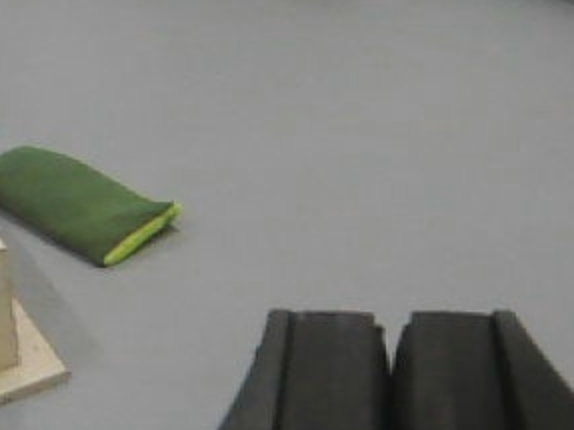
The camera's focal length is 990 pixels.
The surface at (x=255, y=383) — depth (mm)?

~133 mm

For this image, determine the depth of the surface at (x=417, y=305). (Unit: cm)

~173.9 cm

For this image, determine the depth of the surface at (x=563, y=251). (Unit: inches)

~74.5 in

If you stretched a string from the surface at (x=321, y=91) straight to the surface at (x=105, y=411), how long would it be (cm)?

~125.7 cm

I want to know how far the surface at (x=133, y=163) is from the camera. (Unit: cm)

~222.3 cm

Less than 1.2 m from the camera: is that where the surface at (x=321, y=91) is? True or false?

false

